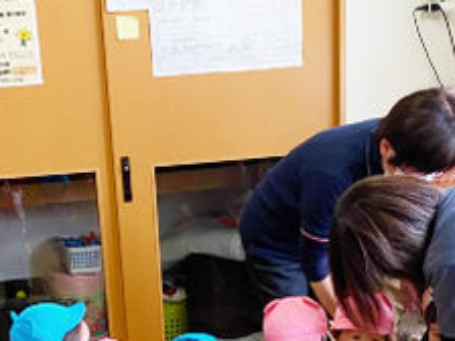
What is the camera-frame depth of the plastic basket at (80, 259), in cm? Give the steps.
Edges: (63, 259), (101, 259)
Physical size across the line of sight ≈ 15.0 cm
Apparent size = 101 - 63 = 38 px
Focal length ≈ 840 px
Distance from the camera = focal length × physical size / apparent size = 840 × 15.0 / 38 = 331.6 cm
